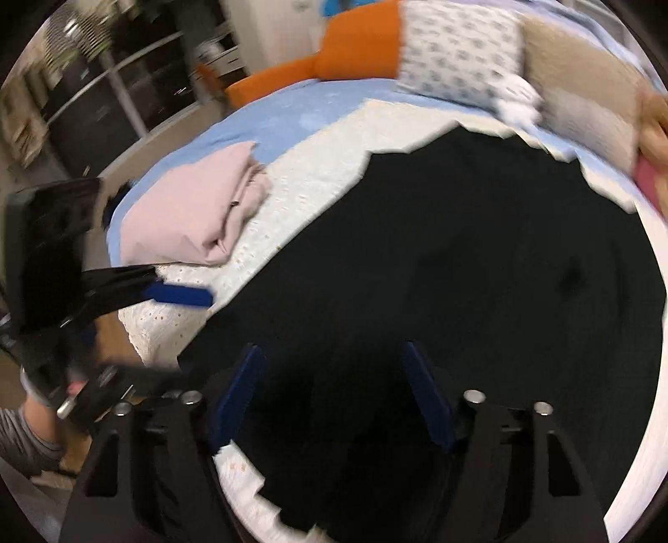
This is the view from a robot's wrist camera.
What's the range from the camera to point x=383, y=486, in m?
0.143

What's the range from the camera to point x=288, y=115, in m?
0.681

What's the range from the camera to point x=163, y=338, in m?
0.291

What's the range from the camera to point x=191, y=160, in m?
0.642

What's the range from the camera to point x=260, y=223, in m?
0.380

